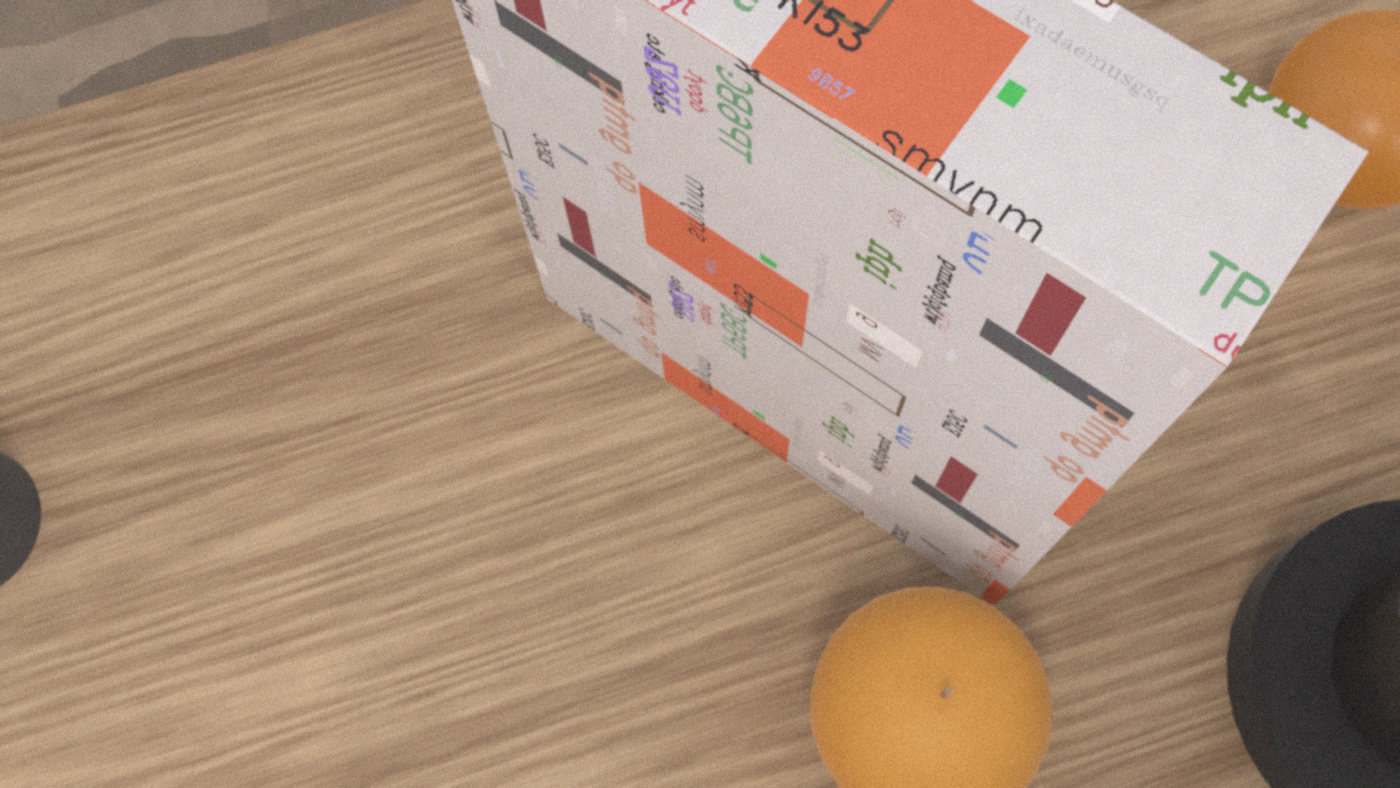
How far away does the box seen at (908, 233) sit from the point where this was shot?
About 34.0 cm.
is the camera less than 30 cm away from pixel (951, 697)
No.
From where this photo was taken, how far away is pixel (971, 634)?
About 49.2 cm.
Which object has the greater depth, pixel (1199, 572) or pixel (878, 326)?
Pixel (1199, 572).
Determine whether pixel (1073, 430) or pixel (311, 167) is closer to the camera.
Pixel (1073, 430).
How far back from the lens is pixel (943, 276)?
About 34.8 cm.
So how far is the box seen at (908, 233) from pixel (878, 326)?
About 6.2 cm.
